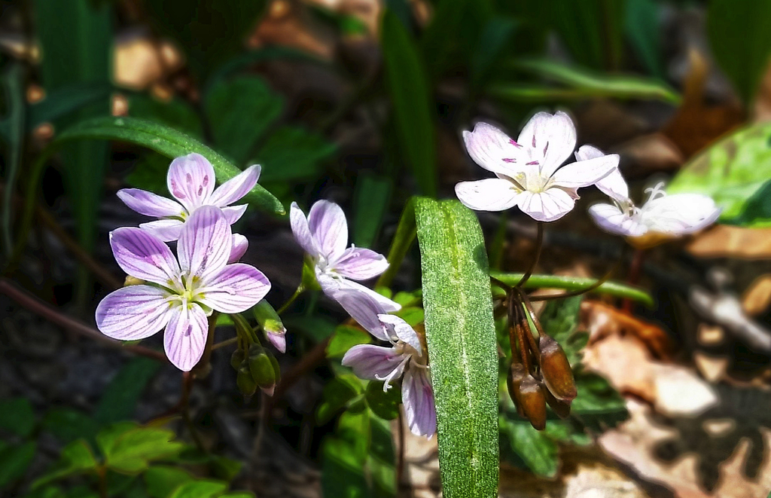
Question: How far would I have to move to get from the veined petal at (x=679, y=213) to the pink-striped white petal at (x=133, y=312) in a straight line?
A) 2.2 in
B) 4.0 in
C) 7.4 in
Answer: A

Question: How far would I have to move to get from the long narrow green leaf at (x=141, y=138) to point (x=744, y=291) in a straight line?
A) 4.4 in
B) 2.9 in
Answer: A

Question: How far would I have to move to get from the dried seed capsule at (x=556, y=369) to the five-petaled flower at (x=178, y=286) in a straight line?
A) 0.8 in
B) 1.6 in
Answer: B

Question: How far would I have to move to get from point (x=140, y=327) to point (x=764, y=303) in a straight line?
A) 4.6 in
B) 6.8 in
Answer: A

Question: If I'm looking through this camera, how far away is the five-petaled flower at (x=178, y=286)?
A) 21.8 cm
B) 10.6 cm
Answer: B

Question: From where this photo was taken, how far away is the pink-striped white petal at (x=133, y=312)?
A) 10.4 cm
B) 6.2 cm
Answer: A

